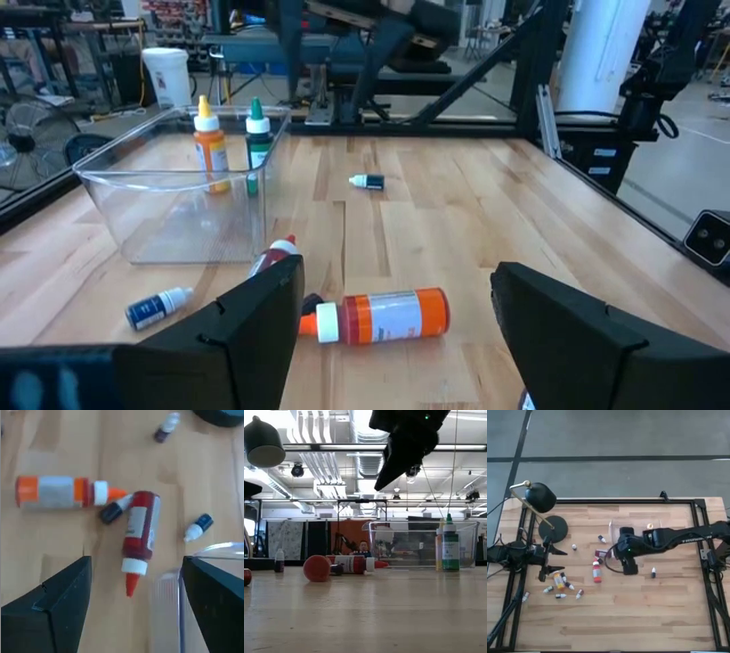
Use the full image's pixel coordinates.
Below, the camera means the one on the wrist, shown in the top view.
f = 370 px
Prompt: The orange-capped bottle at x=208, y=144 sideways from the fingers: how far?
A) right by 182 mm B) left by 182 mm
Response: B

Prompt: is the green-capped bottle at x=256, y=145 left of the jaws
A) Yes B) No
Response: A

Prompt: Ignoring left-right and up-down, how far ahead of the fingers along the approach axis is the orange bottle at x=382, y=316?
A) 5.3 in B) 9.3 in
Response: A

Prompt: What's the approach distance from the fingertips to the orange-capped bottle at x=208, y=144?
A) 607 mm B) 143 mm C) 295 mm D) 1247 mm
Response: C

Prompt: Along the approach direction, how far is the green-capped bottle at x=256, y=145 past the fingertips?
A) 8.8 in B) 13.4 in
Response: B

